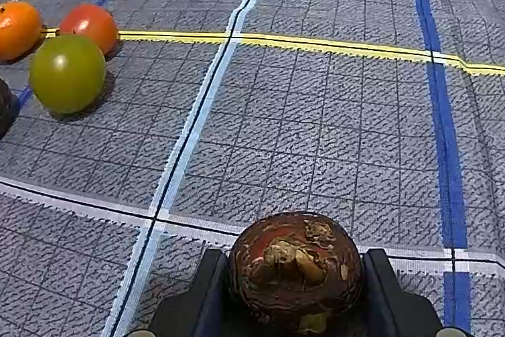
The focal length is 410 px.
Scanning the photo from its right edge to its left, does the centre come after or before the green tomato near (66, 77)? Before.
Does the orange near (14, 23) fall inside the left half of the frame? Yes.
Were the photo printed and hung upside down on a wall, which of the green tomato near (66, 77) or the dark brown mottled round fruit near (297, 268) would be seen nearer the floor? The green tomato.
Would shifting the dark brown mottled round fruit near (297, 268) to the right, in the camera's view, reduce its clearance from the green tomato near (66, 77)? No.
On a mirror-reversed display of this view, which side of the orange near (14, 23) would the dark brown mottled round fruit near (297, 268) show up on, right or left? Left.
